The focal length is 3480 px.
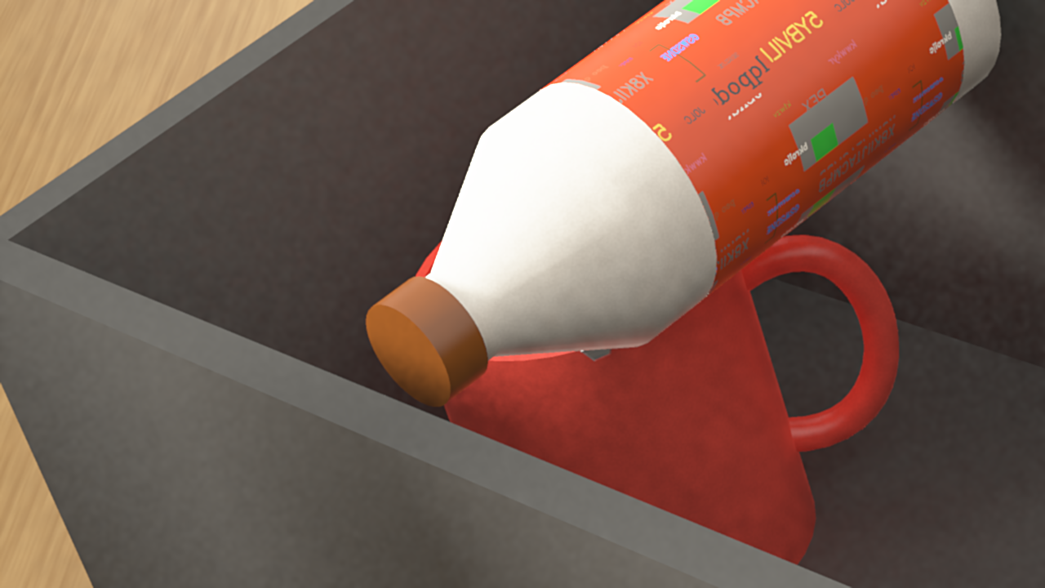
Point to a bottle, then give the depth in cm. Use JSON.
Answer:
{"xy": [669, 172], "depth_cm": 86.2}

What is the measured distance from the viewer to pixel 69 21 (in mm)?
1421

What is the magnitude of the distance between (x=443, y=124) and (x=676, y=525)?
0.985ft

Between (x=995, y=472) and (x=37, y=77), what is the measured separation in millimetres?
532

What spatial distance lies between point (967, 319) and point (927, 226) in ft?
0.108

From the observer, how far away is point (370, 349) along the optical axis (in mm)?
1008

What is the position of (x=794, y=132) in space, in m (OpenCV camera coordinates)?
(0.069, -0.041, 0.882)

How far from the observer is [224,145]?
956 millimetres

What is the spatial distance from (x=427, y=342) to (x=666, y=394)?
10.5 centimetres

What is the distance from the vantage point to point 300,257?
0.983 metres

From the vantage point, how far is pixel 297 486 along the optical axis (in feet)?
2.735

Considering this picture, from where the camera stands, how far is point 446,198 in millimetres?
1014

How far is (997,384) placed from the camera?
1.025 m

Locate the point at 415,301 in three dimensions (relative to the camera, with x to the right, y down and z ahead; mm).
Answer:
(-26, 2, 850)

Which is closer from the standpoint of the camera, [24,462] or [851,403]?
[851,403]

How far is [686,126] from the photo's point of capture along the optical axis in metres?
0.867

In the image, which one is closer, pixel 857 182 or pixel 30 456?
pixel 857 182

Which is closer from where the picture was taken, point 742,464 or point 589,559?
point 589,559
